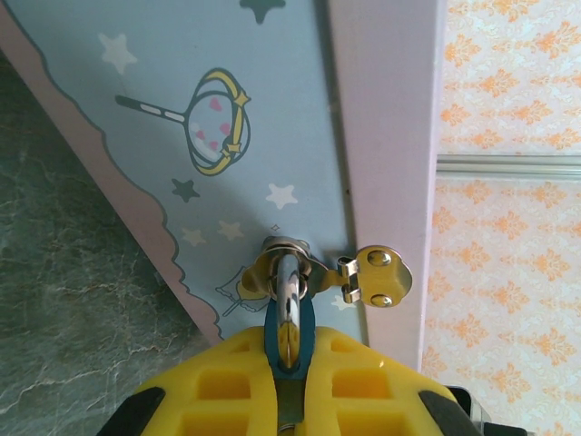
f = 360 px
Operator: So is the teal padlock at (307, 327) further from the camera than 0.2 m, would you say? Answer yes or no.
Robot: No
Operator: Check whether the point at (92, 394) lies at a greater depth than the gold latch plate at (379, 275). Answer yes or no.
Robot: Yes
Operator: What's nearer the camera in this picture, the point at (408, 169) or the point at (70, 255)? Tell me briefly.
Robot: That would be the point at (408, 169).
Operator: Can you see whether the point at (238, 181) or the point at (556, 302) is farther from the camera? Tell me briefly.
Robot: The point at (556, 302).
